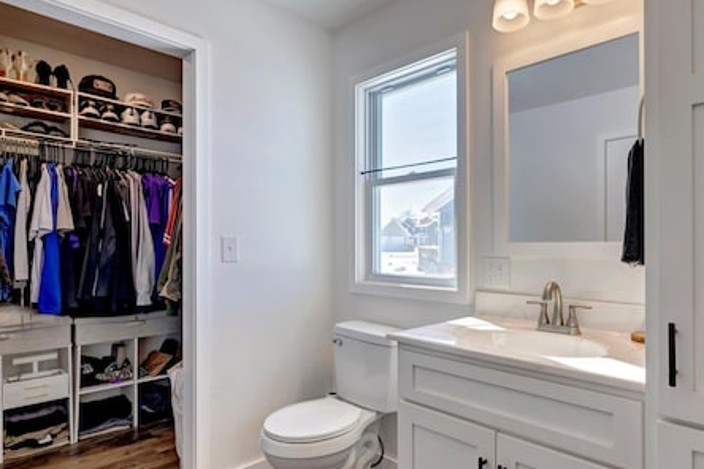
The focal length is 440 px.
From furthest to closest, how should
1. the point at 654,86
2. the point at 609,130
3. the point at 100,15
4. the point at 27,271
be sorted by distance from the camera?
the point at 27,271, the point at 100,15, the point at 609,130, the point at 654,86

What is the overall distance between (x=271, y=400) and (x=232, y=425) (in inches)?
8.9

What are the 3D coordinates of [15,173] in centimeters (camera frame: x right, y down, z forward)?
(-183, -33, 272)

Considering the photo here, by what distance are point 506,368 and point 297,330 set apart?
60.0 inches

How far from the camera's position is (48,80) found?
115 inches

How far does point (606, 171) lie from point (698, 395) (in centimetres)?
89

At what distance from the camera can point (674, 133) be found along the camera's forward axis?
81cm

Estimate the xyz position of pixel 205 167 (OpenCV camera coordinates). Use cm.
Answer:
(-65, -30, 214)

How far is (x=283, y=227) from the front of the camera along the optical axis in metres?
2.41

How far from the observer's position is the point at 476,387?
47.4 inches

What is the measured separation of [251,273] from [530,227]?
4.51 ft

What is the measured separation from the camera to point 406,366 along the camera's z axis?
1418mm

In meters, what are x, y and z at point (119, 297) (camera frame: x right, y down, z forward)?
(-1.39, 0.39, 2.89)

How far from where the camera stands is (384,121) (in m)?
2.44

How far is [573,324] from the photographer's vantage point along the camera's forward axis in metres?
1.40

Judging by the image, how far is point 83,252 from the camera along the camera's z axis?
286 cm

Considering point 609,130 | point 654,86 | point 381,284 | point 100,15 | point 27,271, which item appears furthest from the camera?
point 27,271

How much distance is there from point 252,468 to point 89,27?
2088 mm

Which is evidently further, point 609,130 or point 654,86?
point 609,130

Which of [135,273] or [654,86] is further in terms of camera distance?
[135,273]

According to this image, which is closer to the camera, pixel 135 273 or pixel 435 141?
pixel 435 141

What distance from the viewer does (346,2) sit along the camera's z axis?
2.31 metres

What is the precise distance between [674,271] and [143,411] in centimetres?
336
